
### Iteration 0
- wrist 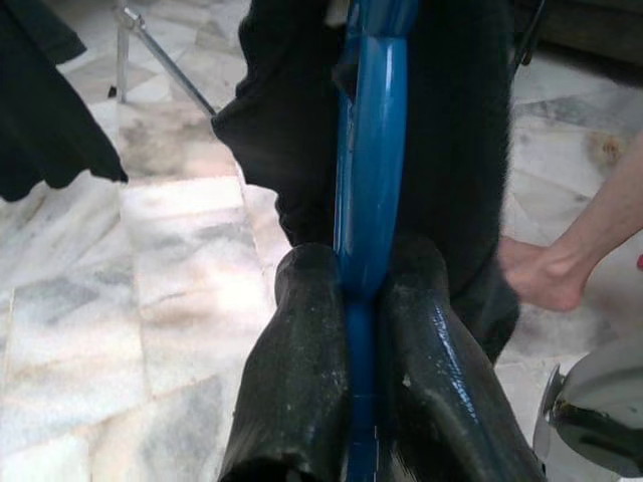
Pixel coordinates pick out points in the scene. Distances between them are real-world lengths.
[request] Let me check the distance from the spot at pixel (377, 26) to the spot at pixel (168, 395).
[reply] Approximately 83.7 centimetres

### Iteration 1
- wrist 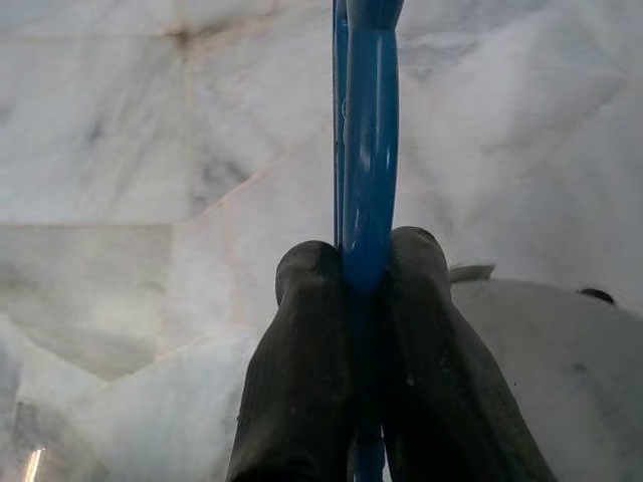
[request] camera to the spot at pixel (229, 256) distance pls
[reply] Approximately 64.6 centimetres

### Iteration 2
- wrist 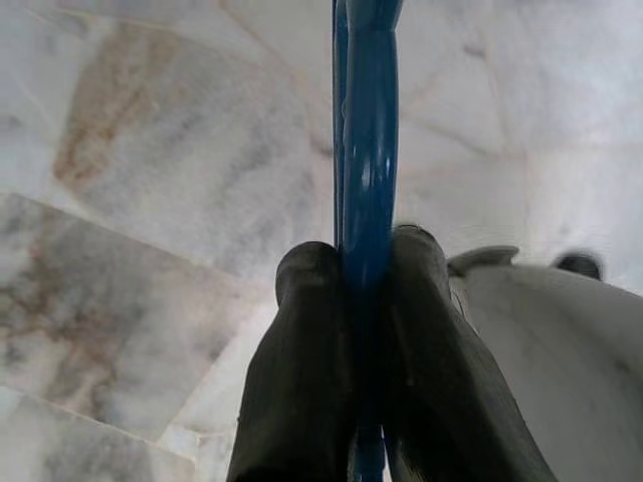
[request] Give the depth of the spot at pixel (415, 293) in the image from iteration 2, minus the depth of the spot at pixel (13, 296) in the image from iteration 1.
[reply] -59.2 centimetres
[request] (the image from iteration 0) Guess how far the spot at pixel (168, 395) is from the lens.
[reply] Approximately 77.1 centimetres
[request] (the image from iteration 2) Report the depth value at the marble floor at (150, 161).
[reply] Approximately 63.1 centimetres
